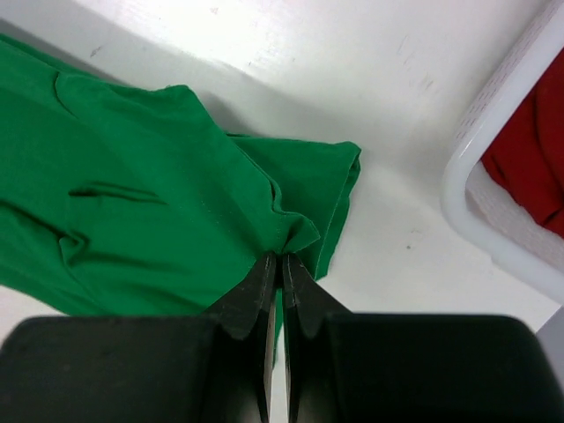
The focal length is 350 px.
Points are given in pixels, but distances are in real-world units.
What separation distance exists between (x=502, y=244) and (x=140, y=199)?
10.56 inches

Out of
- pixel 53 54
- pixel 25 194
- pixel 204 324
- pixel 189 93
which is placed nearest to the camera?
pixel 204 324

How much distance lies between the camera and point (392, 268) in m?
0.325

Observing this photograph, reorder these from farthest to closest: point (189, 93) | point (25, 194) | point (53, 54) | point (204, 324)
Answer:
1. point (25, 194)
2. point (53, 54)
3. point (189, 93)
4. point (204, 324)

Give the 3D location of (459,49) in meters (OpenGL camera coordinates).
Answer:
(0.137, 0.121, -0.260)

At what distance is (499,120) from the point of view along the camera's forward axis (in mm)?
177

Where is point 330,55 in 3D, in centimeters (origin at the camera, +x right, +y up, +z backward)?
(3.9, 11.7, -26.3)

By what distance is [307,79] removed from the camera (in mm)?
269

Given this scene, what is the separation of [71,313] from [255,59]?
0.296 m

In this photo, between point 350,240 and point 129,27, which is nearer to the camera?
point 129,27

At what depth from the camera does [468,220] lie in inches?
7.80

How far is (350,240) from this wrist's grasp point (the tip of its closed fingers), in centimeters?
17.9

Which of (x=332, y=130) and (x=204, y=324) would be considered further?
(x=332, y=130)

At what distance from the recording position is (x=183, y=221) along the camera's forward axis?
299 millimetres

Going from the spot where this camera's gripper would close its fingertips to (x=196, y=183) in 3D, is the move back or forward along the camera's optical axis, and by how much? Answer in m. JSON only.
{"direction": "forward", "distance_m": 0.077}

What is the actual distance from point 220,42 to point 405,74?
0.144 metres

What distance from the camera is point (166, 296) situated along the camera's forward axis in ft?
1.060

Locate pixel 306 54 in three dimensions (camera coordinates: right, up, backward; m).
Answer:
(0.021, 0.118, -0.263)

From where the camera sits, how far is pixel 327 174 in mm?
268

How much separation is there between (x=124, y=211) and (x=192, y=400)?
0.294 metres

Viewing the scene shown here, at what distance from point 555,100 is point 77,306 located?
0.439 meters

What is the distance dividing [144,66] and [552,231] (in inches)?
13.54

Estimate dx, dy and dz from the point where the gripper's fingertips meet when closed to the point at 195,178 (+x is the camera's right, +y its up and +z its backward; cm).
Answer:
(-5.5, 4.1, -7.8)

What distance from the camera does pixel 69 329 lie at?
3.3cm

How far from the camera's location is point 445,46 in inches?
10.22

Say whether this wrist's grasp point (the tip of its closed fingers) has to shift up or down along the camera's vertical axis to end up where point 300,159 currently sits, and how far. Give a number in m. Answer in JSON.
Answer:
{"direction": "up", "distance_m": 0.060}

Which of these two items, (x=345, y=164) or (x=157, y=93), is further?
(x=345, y=164)
